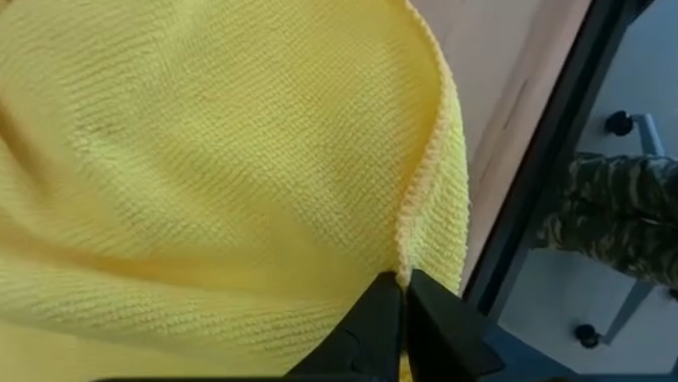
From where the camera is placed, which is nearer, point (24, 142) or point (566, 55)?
point (24, 142)

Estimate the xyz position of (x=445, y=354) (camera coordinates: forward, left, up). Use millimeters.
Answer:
(67, -17, -26)

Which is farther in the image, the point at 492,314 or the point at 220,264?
the point at 492,314

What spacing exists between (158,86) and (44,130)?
0.102ft

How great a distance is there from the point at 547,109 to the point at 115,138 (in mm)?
158

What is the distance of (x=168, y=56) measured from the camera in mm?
124

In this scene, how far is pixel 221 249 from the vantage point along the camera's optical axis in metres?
0.126

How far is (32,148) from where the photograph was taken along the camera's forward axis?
0.396 ft

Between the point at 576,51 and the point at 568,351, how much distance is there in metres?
1.205

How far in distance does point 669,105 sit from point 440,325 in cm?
148.1

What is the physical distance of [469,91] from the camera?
16.6cm

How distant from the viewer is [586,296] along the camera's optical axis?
1120 millimetres

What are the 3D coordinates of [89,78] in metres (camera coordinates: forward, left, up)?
(0.117, 0.065, 0.029)

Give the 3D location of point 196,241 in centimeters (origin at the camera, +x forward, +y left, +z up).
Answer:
(12.4, 4.0, -1.5)

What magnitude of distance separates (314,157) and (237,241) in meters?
0.033

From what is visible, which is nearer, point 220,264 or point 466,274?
point 220,264

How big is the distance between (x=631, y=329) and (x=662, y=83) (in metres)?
0.699

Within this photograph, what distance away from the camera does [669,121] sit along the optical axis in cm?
120.5

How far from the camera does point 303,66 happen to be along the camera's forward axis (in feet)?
0.433

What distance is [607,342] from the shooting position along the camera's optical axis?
1149 mm

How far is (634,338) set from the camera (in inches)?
46.48
